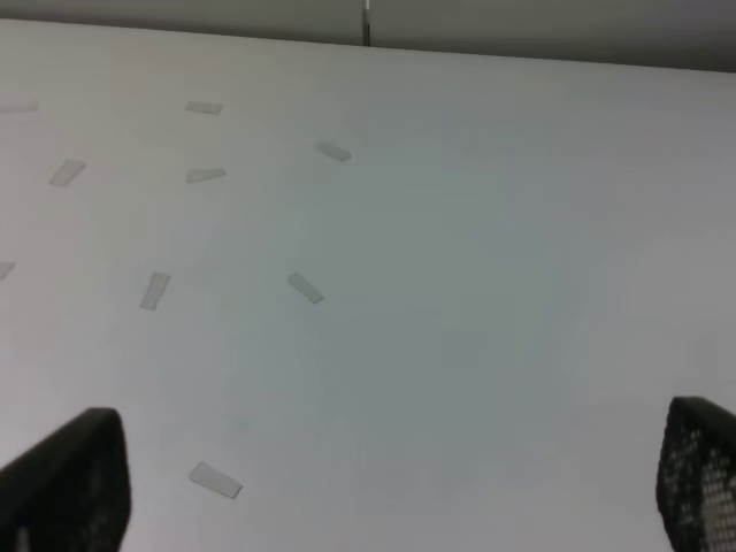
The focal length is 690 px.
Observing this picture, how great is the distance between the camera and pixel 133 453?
0.389 m

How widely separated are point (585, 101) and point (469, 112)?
0.101 m

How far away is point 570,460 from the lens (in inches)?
14.98

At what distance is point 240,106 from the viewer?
0.605 meters

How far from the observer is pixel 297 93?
61.7 centimetres

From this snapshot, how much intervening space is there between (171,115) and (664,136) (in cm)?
41.0

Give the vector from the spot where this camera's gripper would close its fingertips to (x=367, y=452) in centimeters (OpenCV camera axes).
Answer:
(-0.4, 6.5, 26.6)

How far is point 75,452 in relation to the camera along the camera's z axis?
0.100 metres

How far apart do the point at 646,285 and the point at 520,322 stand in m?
0.092

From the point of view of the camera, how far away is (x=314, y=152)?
562mm

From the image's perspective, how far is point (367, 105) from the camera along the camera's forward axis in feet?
1.982

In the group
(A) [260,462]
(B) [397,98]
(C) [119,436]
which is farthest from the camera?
(B) [397,98]

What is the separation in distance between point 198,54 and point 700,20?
0.456m

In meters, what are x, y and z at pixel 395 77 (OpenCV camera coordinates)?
(0.026, -0.184, 0.630)

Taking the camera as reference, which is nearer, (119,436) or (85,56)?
(119,436)

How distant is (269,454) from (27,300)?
0.664 feet

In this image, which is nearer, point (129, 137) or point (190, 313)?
point (190, 313)

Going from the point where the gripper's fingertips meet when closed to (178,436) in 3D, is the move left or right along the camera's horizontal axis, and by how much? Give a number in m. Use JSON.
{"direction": "left", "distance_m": 0.111}

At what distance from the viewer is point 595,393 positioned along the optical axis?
40.7cm

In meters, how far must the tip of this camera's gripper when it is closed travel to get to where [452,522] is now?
0.261

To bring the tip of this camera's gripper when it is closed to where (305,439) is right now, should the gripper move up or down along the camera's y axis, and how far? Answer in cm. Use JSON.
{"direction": "down", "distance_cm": 5.9}

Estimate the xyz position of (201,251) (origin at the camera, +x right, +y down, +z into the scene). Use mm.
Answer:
(-116, -21, 490)

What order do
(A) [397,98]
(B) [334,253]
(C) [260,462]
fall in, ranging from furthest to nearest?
(A) [397,98] > (B) [334,253] > (C) [260,462]

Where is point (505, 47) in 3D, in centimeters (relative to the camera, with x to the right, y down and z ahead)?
(13.1, -21.9, 65.5)

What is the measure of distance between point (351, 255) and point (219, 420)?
0.488ft

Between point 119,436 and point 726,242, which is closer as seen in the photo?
point 119,436

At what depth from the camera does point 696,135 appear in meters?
0.566
